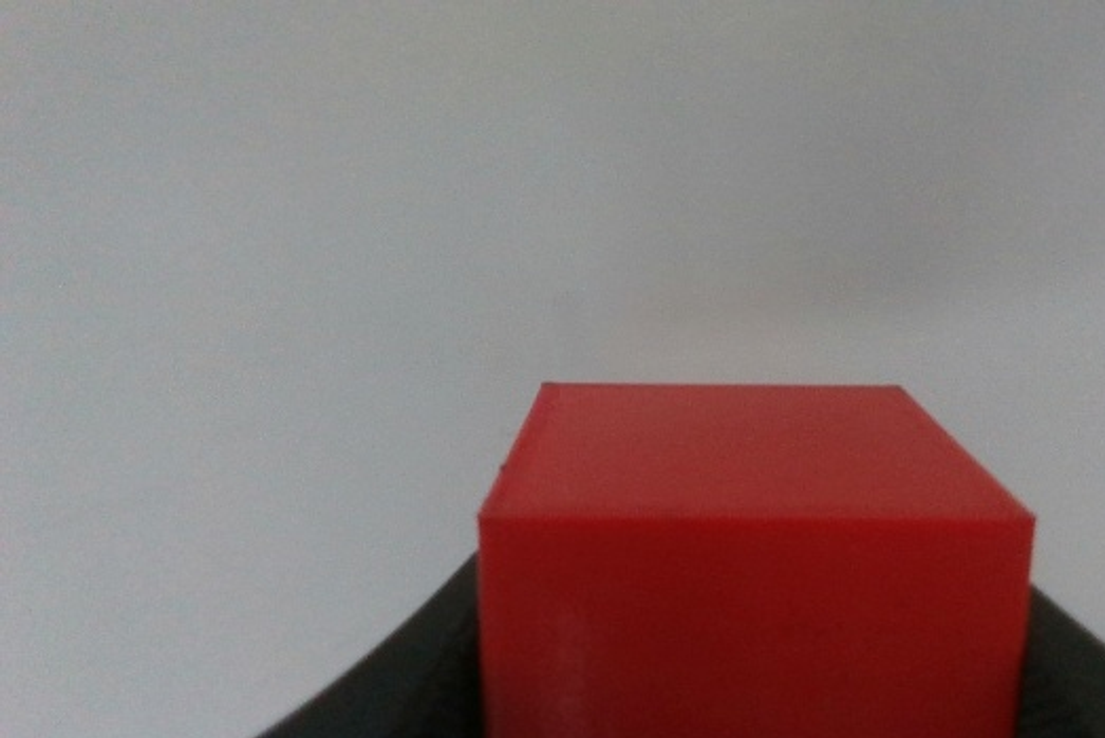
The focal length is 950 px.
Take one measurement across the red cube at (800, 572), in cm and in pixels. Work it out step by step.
Actual size: about 5.2 cm
Edge pixels: (478, 572), (1027, 572)
Size in pixels = 1027 - 478 = 549 px
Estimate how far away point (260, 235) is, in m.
0.17
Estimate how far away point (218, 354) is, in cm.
17.0
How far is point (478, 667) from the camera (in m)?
0.09
